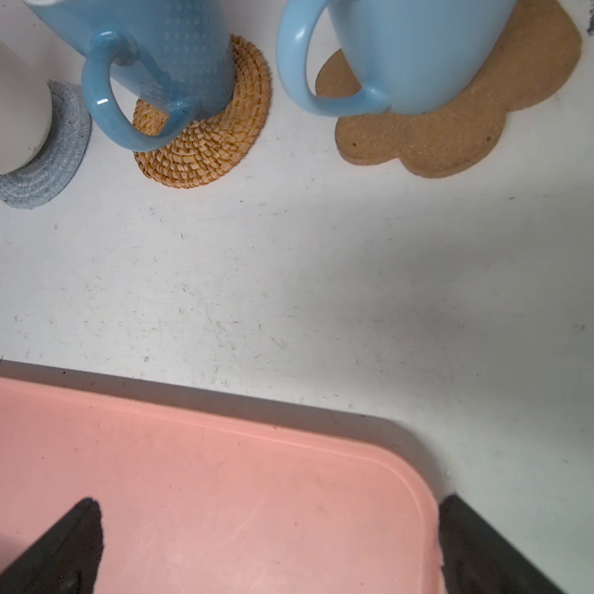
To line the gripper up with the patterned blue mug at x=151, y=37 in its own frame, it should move 0.057 m to the left and 0.119 m up.
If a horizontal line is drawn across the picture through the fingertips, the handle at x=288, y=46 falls above it.
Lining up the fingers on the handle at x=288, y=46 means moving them 0.005 m to the right and 0.107 m up.
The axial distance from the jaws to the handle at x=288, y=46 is 0.085 m.
